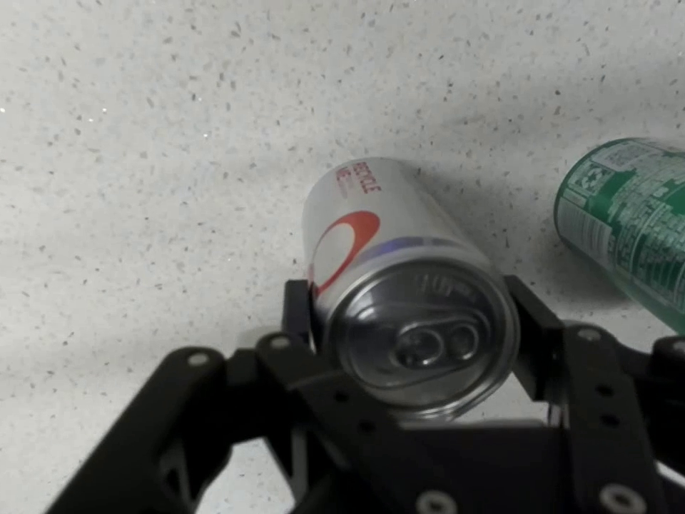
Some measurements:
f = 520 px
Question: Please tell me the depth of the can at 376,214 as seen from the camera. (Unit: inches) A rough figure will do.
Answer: 7 in

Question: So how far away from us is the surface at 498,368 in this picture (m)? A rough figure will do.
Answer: 0.15 m

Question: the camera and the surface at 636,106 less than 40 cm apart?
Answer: yes

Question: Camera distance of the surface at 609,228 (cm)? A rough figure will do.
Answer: 20 cm

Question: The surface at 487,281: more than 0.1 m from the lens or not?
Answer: yes

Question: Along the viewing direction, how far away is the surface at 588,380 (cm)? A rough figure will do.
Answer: 10 cm

